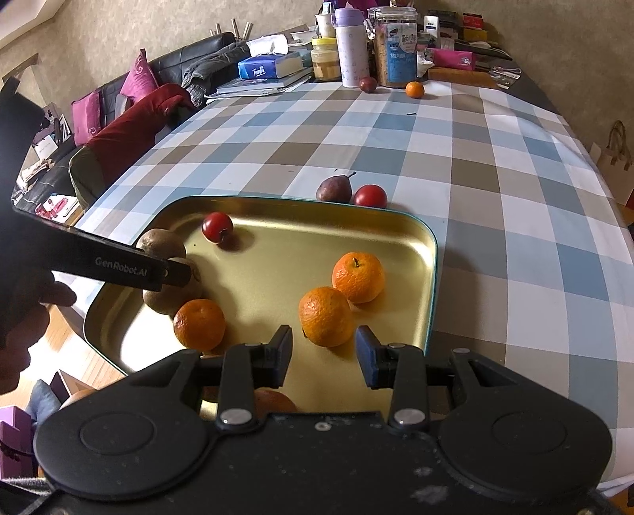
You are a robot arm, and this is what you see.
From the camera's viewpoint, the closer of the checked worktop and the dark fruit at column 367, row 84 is the checked worktop.
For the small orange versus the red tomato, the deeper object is the small orange.
